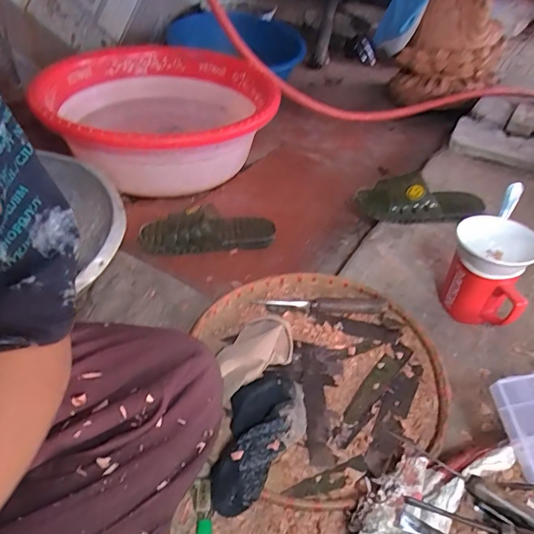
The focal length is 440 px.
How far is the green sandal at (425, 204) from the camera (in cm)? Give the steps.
Endpoints: (355, 204), (481, 199)
Physical size: about 21.8 cm
Apparent size = sqrt((481 - 355)^2 + (204 - 199)^2) = 126 px
Distance from the camera = focal length * physical size / apparent size = 440 * 21.8 / 126 = 76.1 cm
